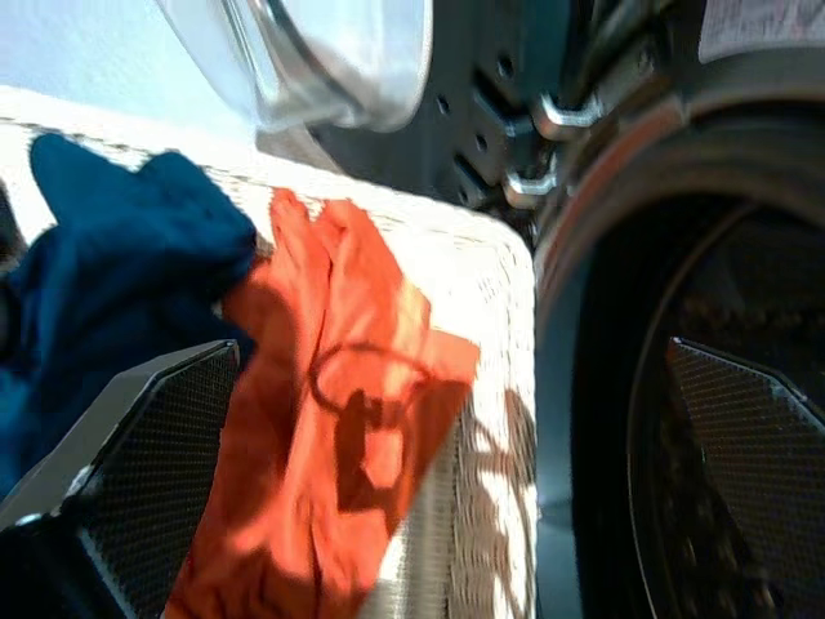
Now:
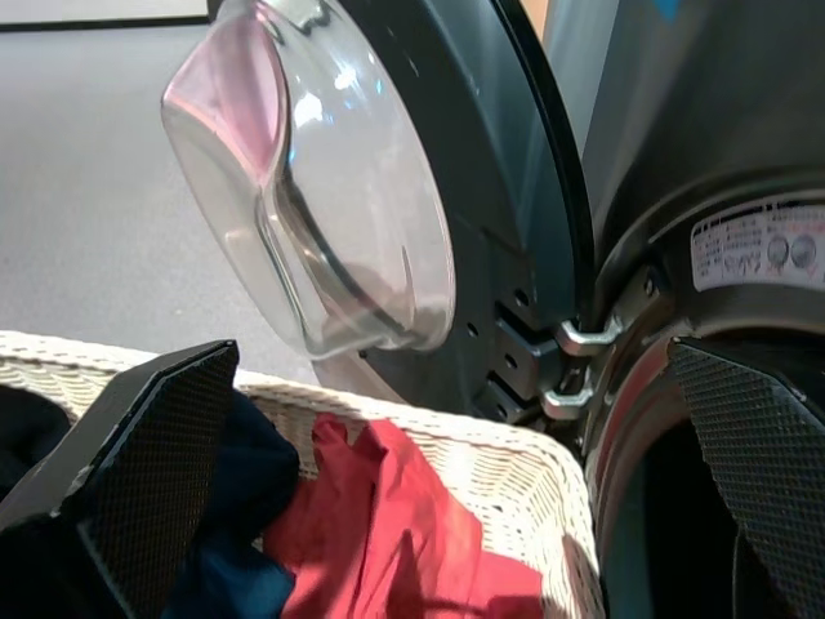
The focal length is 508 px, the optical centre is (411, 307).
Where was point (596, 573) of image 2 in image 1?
[531, 347]
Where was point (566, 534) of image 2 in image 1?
[509, 315]
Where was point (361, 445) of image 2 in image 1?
[320, 224]
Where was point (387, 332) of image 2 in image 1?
[349, 103]
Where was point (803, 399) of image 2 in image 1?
on the gripper
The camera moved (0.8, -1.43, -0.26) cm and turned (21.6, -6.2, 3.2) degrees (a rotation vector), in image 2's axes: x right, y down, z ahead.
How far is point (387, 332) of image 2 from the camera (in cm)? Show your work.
In image 1: (349, 103)
Lens distortion: small
Without the rotation = (349, 103) rotated by (-21.6, 6.2, -3.2) degrees = (402, 307)
Disparity in y = 307 - 332 = -25 px
Pixels from centre = 307 - 307 = 0 px
Depth = (focal length * move down - pixels from centre * move ahead) / disparity = (508 * (-1.43) - 0 * (-0.26)) / (-25) = (-726.44 - 0) / (-25) = -726.44 / (-25) = 29.1 cm
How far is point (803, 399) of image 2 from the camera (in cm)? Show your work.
In image 1: it moves with the camera, so can't triangulate
Estimated depth ~ 7.4 cm
